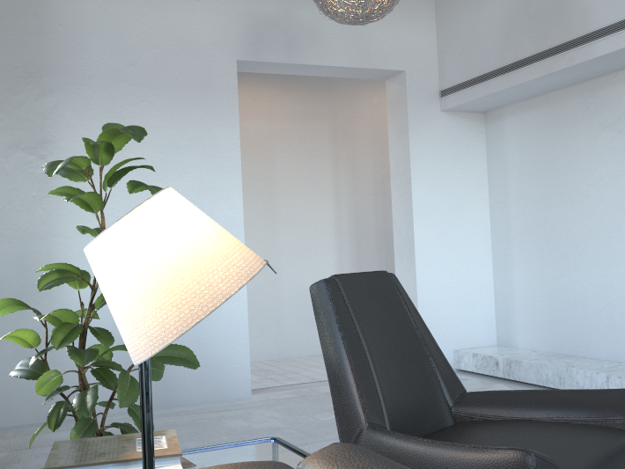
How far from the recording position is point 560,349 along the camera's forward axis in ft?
16.9

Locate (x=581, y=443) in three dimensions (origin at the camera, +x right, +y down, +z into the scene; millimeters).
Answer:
(680, 530, 1960)

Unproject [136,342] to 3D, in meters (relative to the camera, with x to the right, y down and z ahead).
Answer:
(-0.32, 0.20, 1.43)

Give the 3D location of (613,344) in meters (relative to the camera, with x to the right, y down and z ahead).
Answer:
(1.83, 0.67, 4.70)

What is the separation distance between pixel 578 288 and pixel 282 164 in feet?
9.57

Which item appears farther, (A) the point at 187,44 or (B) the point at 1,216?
(A) the point at 187,44

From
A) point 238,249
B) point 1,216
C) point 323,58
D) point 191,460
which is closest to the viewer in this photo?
point 238,249

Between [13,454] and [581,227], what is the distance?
138 inches

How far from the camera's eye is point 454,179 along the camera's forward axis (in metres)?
5.69

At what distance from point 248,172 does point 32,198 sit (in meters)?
2.48

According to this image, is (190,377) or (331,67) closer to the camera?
(190,377)

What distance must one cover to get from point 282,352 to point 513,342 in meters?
2.11

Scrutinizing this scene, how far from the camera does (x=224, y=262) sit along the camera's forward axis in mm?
1432

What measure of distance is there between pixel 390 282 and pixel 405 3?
3.65 metres

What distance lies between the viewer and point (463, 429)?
2.25m

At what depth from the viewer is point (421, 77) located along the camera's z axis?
18.4ft

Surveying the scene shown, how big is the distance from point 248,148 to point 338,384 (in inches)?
190

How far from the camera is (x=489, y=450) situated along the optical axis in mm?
1677

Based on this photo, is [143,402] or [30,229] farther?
[30,229]

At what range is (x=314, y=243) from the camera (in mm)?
6973

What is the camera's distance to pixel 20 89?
4.54 metres

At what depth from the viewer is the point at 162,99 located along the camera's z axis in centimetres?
486

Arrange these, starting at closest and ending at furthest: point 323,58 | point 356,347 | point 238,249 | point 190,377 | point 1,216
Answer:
1. point 238,249
2. point 356,347
3. point 1,216
4. point 190,377
5. point 323,58
